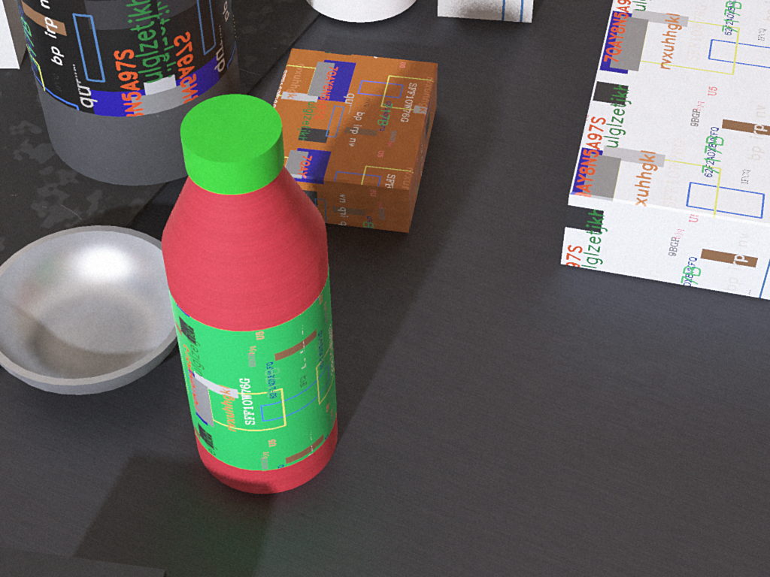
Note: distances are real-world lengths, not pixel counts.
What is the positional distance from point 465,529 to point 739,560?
0.10 m

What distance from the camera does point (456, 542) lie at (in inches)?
20.23

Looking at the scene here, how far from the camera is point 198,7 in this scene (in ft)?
1.90

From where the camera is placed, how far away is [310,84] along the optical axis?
637mm

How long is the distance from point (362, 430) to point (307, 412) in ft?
0.16

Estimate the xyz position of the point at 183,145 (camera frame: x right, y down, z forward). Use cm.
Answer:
(-5.9, -4.2, 42.7)

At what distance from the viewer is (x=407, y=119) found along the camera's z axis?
621mm

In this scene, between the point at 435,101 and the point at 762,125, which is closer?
the point at 762,125

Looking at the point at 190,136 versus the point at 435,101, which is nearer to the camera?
the point at 190,136

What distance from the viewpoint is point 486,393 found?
21.96 inches

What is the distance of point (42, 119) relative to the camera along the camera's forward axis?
0.66m

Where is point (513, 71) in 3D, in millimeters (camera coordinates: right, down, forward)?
(60, -102, 683)

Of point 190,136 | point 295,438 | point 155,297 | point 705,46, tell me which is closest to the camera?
point 190,136

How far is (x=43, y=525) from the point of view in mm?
520

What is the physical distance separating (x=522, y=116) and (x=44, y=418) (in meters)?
0.26

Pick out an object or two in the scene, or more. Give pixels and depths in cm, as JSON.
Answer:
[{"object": "bottle", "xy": [251, 301], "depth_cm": 44.9}, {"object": "bowl", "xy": [86, 310], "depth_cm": 57.9}]

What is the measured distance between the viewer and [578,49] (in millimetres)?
693

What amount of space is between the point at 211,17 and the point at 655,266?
20.6 centimetres
